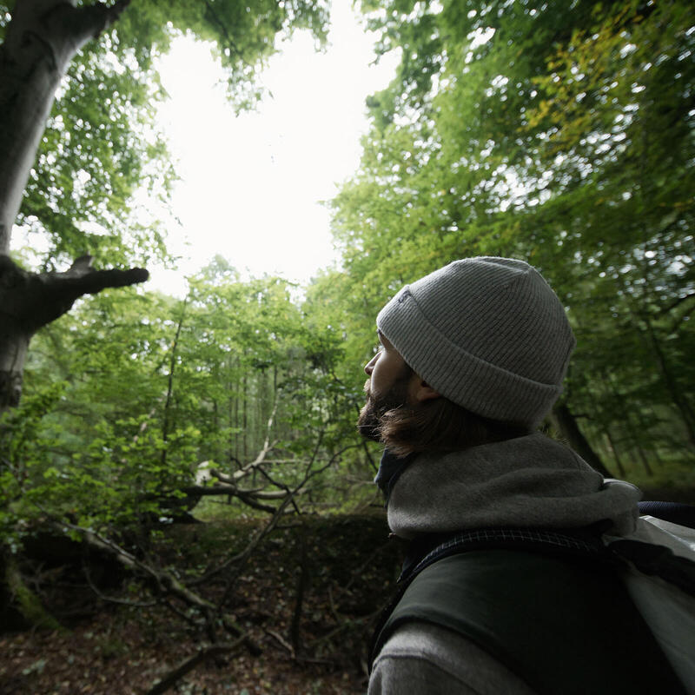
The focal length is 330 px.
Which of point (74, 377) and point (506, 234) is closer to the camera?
point (506, 234)

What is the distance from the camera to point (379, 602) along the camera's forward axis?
460 centimetres

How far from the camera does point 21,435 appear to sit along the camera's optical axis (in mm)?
2311

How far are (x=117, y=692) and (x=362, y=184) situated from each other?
746cm

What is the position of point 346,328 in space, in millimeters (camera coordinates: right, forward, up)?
(-19, 4914, 279)

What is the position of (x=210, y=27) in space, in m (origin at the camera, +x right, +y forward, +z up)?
(-2.07, 4.97, 4.84)

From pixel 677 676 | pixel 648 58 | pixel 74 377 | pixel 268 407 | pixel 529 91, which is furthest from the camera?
pixel 268 407

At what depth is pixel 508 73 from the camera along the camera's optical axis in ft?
13.4

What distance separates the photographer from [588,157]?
11.3 feet

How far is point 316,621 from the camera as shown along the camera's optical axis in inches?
170

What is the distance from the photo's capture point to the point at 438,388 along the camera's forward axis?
1029 mm

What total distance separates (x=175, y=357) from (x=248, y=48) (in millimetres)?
4937

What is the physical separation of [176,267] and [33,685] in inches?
205

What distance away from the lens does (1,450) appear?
233cm

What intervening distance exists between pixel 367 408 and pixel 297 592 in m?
3.64

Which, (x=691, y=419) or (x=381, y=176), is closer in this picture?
(x=691, y=419)

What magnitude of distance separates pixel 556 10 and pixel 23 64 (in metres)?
5.42

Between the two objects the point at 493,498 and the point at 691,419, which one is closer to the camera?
the point at 493,498

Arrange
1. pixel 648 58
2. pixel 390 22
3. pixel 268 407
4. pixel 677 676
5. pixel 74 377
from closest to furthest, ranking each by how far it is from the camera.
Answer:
pixel 677 676, pixel 648 58, pixel 390 22, pixel 74 377, pixel 268 407

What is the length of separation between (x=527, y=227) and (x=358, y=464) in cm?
630

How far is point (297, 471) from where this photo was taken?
26.7 feet

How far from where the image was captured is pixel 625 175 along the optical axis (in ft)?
9.84

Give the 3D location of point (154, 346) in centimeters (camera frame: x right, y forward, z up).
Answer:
(-301, 511, 2)
